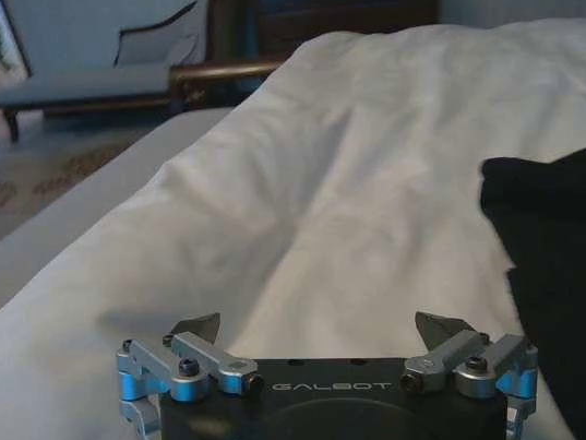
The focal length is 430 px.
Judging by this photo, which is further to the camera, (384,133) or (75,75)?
(75,75)

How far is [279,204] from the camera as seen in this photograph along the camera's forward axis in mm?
365

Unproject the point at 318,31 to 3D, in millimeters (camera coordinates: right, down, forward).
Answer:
(157, -1182, 2696)

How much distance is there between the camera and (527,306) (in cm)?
21.7

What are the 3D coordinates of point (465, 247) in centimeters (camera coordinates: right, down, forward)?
(11.2, 1.8, 27.8)

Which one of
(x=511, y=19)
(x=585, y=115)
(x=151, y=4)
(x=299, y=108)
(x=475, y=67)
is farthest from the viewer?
(x=151, y=4)

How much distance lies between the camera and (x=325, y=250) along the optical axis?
30.8 centimetres

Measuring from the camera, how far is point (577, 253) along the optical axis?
24.4 cm

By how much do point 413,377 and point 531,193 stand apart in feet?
0.691

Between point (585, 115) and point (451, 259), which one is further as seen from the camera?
point (585, 115)

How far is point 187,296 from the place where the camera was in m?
0.232

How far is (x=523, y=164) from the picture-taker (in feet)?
0.977

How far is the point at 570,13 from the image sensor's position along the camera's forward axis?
2861mm

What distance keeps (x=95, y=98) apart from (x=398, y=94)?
2.768 meters

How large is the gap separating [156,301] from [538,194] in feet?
0.813

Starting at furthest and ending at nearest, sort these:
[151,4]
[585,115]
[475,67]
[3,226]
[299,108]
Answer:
[151,4] → [3,226] → [475,67] → [299,108] → [585,115]

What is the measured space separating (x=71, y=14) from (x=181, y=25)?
952 millimetres

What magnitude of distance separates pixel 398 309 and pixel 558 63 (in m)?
0.602

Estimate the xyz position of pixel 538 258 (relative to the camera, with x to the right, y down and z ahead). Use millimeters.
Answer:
(142, 22, 247)

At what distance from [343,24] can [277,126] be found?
2.477 m

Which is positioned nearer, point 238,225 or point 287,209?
point 238,225

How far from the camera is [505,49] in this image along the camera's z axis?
78.7 centimetres

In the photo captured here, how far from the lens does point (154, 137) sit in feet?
4.071
